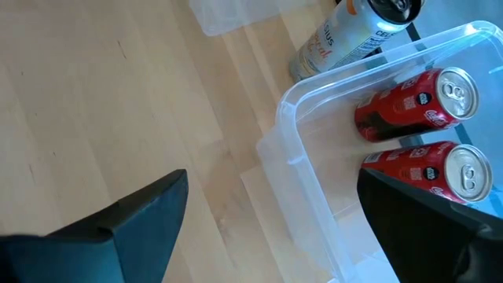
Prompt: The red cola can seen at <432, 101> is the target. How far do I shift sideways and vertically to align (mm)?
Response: Move 166 mm to the right and 6 mm up.

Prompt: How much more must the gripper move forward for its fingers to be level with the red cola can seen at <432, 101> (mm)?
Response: Estimated 149 mm.

